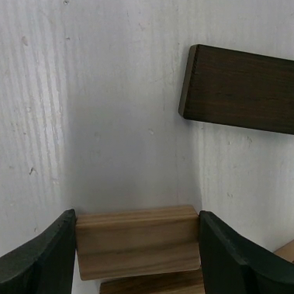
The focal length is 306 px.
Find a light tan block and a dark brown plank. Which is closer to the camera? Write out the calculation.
Light tan block: pixel (137, 239), depth ≈ 14.3 cm
Dark brown plank: pixel (256, 89), depth ≈ 12.3 cm
Compare the depths: 12.3 < 14.3
Closer to the camera: dark brown plank
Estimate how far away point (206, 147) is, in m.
0.145
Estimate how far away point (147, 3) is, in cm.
12.2
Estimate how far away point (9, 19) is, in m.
0.121
